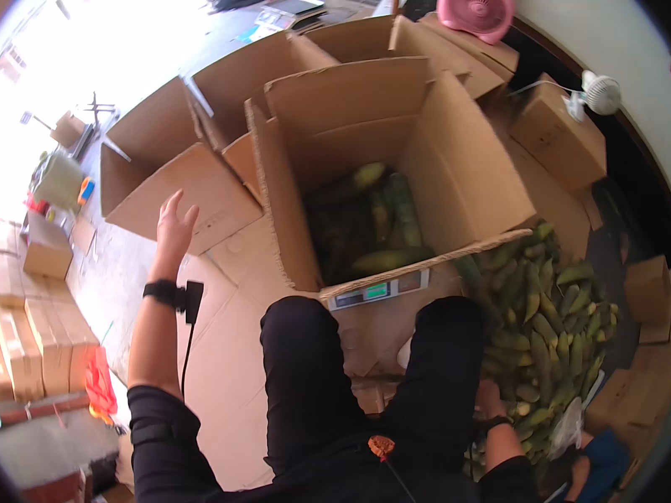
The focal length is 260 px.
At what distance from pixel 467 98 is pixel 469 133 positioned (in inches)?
2.48

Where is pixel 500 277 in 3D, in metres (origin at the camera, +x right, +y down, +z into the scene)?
(0.614, 0.096, 0.816)

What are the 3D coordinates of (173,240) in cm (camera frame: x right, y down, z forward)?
(-24.7, -1.7, 34.1)

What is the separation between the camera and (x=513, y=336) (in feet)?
2.42

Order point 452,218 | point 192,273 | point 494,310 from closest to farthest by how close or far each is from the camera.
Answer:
point 452,218, point 494,310, point 192,273

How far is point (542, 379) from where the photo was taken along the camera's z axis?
0.65 metres

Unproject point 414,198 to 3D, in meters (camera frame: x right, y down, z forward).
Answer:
(0.227, -0.152, 0.711)

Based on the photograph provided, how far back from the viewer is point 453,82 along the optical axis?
35.1 centimetres

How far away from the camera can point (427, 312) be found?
1.492 ft

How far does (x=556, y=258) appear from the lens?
0.83 metres

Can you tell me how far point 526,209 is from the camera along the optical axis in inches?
11.95

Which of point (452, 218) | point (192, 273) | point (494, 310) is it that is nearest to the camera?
point (452, 218)

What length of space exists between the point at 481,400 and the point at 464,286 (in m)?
0.47

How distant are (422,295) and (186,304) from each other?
0.72m

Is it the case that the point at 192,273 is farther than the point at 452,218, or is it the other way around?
the point at 192,273

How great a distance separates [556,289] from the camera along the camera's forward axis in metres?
0.76

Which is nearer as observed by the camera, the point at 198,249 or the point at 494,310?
the point at 494,310

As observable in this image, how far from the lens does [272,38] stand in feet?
1.70

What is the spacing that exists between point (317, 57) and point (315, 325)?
0.59 metres

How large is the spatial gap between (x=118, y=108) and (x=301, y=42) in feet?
5.83

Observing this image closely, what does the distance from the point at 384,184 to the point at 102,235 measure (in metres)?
1.48

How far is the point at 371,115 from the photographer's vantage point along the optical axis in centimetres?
48.9
